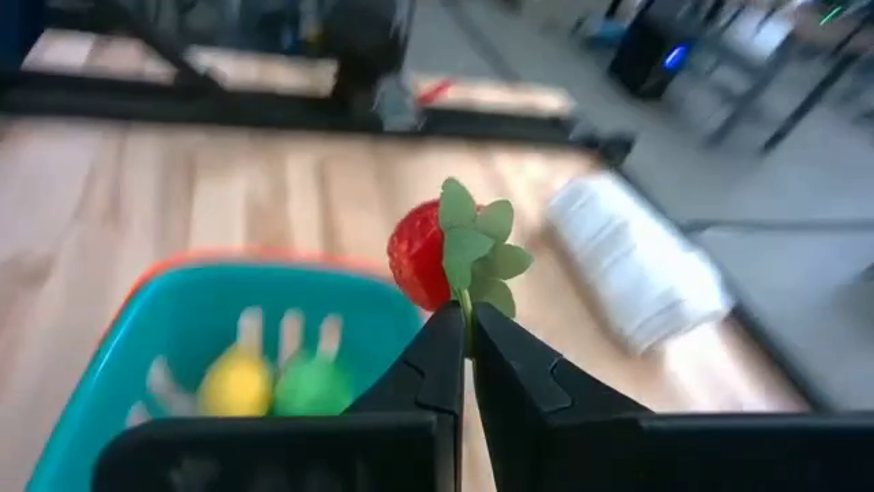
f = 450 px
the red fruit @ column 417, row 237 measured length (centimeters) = 3.0
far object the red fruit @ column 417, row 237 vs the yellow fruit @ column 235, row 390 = yellow fruit
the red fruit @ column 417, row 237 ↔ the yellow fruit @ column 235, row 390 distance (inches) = 7.9
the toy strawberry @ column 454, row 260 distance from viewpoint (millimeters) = 119
